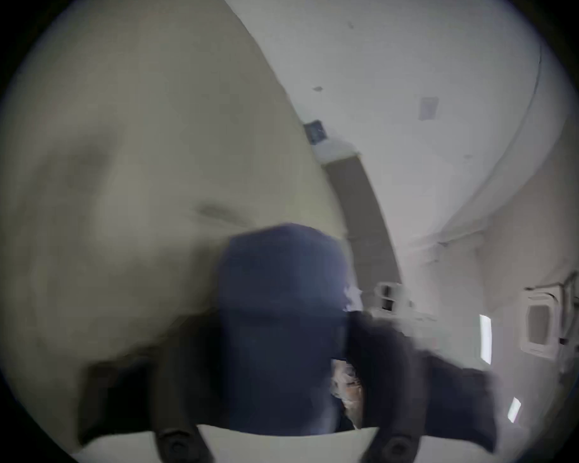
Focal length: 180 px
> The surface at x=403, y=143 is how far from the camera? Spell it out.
one thousand fifty-seven millimetres
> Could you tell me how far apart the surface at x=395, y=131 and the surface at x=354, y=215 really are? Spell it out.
six hundred eighty millimetres
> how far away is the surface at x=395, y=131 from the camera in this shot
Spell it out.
nine hundred seventy millimetres
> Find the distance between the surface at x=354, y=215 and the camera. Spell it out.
one thousand sixty-three millimetres
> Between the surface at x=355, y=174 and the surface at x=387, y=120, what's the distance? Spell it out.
four hundred thirty-five millimetres
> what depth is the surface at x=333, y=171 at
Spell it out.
one thousand eighty-three millimetres
